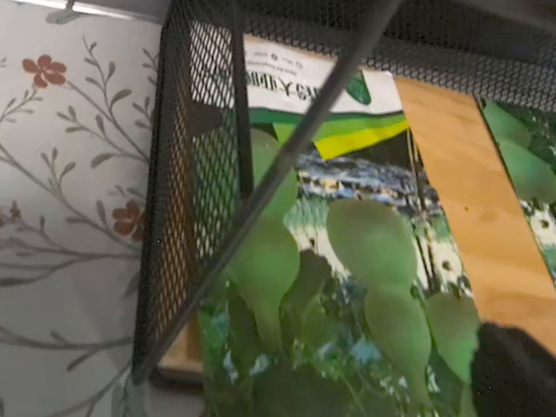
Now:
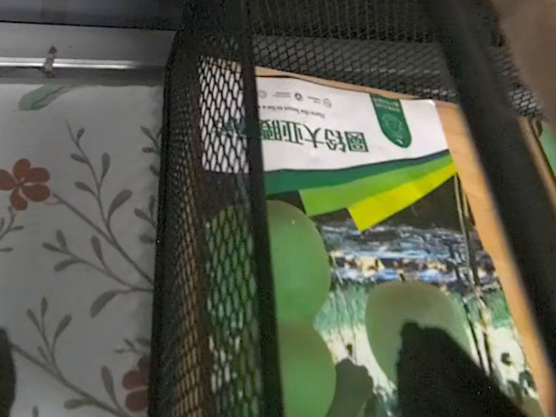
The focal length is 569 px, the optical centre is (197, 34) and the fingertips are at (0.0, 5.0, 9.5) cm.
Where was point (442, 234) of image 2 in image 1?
[395, 170]
